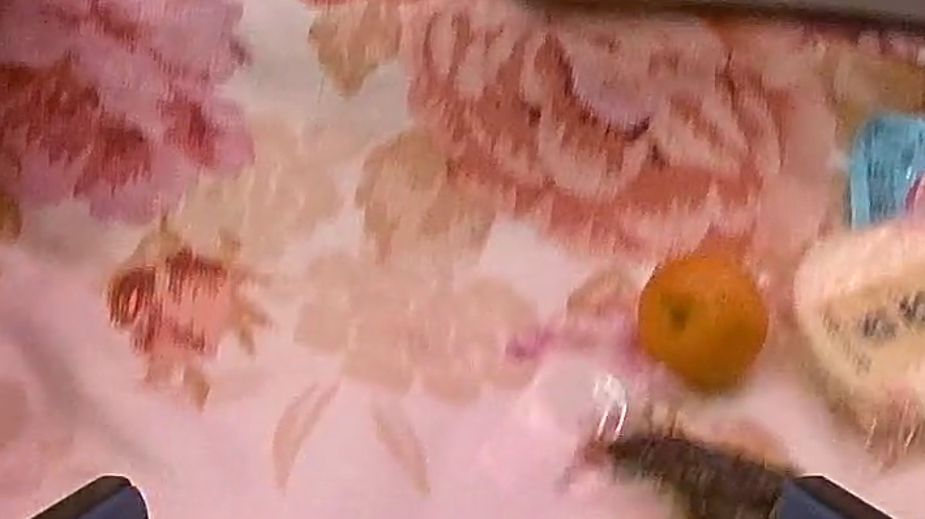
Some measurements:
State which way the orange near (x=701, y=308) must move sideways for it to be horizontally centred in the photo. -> left
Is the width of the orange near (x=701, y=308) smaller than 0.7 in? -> no
